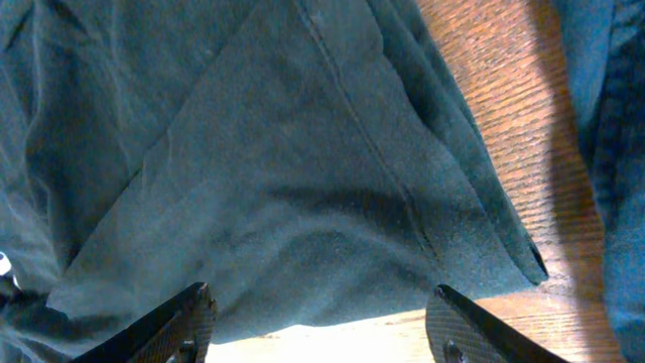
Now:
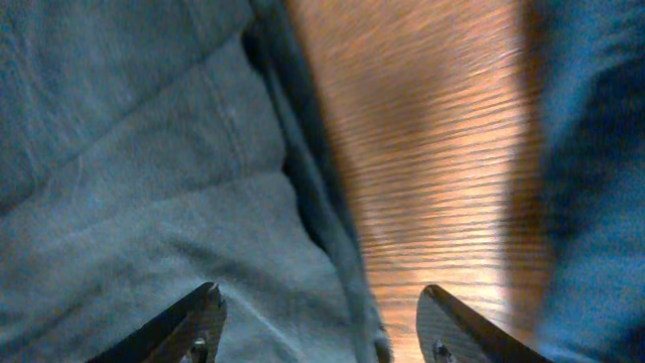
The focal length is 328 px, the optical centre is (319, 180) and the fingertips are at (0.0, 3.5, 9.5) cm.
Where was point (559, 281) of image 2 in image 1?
[613, 247]
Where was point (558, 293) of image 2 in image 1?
[615, 255]
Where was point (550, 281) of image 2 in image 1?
[605, 249]
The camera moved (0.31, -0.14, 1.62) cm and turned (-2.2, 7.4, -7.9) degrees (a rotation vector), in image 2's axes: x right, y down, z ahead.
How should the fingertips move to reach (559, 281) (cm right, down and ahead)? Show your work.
Same point in image 1: (613, 247)
Lens distortion: small
With the camera's turn undone = (613, 247) rotated by (2.2, -7.4, 7.9) degrees = (533, 261)
Shift in x = 533 - 559 = -26 px
Pixels from centre = 533 - 319 = 214 px
Depth = (focal length * move right - pixels from centre * move ahead) / shift = (328 * 0.31 - 214 * 1.62) / (-26) = (101.68 - 346.68) / (-26) = -245 / (-26) = 9.4 cm
Right of the camera = (x - centre x) * depth / focal length = (559 - 319) * 9.4 / 328 = 6.9 cm
Down from the camera = (y - centre y) * depth / focal length = (281 - 180) * 9.4 / 328 = 2.9 cm
Offset = (right, down, depth) - fingertips = (6.9, 2.9, 9.4) - (0.0, 3.5, 9.5) = (6.9, -0.6, -0.1) cm
Between the fingers? no
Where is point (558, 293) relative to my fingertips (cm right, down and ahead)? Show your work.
Same point in image 1: (615, 255)
Lens distortion: small
With the camera's turn undone = (615, 255) rotated by (2.2, -7.4, 7.9) degrees = (533, 268)
Shift in x = 533 - 558 = -25 px
Pixels from centre = 533 - 319 = 214 px
Depth = (focal length * move right - pixels from centre * move ahead) / shift = (328 * 0.31 - 214 * 1.62) / (-25) = (101.68 - 346.68) / (-25) = -245 / (-25) = 9.8 cm
Right of the camera = (x - centre x) * depth / focal length = (558 - 319) * 9.8 / 328 = 7.1 cm
Down from the camera = (y - centre y) * depth / focal length = (293 - 180) * 9.8 / 328 = 3.4 cm
Offset = (right, down, depth) - fingertips = (7.1, 3.4, 9.8) - (0.0, 3.5, 9.5) = (7.1, -0.1, 0.3) cm
Between the fingers? no
